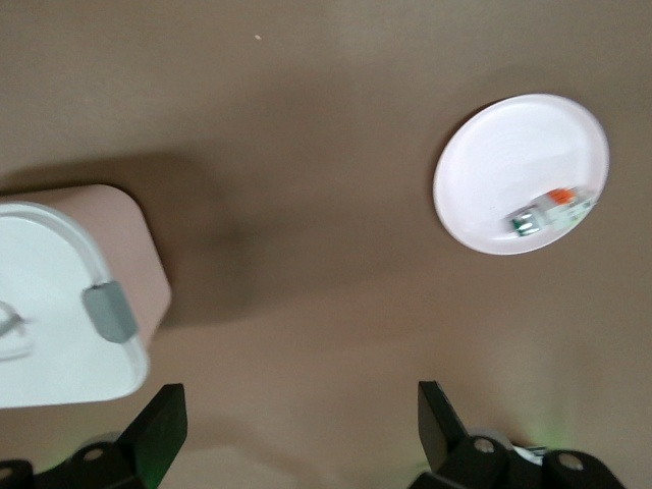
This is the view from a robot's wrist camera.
Straight-line distance, the pink plate seen at (508, 153) to the box seen at (61, 306)? Report lengths in cm.

49.5

Tell me: point (638, 256) or the box seen at (61, 306), which is nearer the camera?

box seen at (61, 306)

Work out how far the pink plate seen at (508, 153) is from the camera's viewpoint. Report lengths in cm.

44.0

